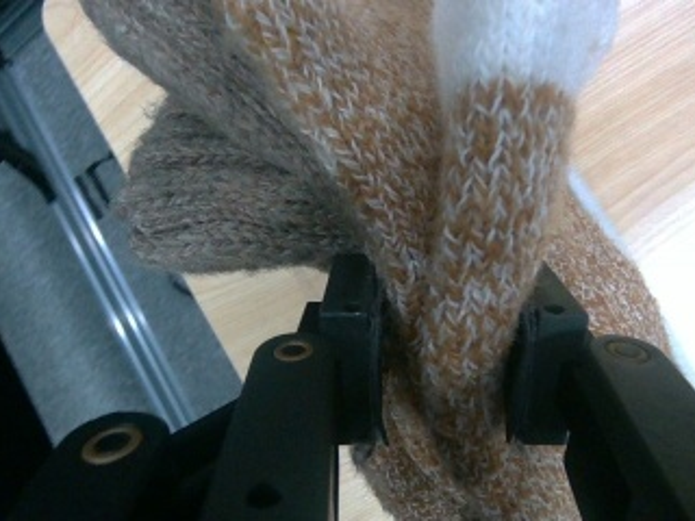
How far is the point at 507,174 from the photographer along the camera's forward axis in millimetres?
73

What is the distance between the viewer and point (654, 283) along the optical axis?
0.255 metres

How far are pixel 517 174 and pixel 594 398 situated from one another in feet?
0.116

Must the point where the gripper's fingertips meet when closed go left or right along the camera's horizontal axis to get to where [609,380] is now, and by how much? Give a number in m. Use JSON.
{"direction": "right", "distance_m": 0.018}

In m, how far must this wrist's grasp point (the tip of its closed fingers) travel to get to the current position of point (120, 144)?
0.329

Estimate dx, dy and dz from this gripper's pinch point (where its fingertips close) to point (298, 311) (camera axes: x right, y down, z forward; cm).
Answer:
(-5.2, 2.8, 21.6)

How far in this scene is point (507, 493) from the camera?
0.088 metres

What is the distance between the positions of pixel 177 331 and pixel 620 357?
3.396 feet

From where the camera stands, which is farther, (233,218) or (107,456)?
(233,218)

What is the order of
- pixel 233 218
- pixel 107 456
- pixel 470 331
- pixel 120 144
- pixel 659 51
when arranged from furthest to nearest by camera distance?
pixel 120 144, pixel 659 51, pixel 233 218, pixel 470 331, pixel 107 456

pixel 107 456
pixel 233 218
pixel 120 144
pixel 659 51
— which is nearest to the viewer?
pixel 107 456

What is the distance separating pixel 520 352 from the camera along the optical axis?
0.077 metres

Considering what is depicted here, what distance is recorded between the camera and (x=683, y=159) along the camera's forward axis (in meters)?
0.246

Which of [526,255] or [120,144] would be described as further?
[120,144]

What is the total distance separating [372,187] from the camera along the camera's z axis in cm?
8.8

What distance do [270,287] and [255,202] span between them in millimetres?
226

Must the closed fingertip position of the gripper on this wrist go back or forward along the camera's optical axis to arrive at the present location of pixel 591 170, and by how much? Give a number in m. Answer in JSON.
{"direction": "forward", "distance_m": 0.149}

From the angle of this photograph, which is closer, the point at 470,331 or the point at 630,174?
the point at 470,331

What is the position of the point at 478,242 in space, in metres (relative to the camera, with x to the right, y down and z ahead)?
(0.022, -0.003, 0.076)

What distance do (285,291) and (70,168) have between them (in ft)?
3.114

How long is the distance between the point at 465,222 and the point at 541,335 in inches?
0.87

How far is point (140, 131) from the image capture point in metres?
0.360

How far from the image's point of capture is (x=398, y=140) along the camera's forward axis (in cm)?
8.9

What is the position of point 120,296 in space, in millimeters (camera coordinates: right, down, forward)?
(-481, 77, 1049)

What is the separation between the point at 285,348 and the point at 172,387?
104.8cm

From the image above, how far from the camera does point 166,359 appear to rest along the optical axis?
1.028 m

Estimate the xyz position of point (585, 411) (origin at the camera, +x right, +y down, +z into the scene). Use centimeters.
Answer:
(3.5, 2.2, 6.5)
